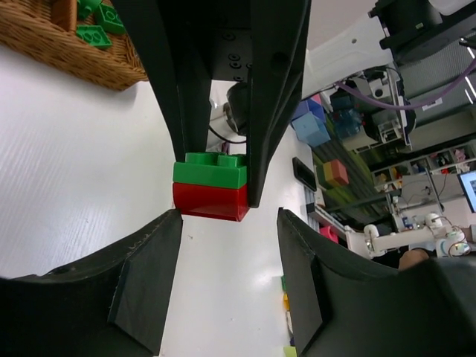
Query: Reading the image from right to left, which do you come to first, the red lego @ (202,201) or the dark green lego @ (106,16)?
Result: The red lego.
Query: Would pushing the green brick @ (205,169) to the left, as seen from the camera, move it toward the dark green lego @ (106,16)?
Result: Yes.
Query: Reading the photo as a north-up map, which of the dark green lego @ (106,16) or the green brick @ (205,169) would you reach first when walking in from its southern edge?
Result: The green brick.
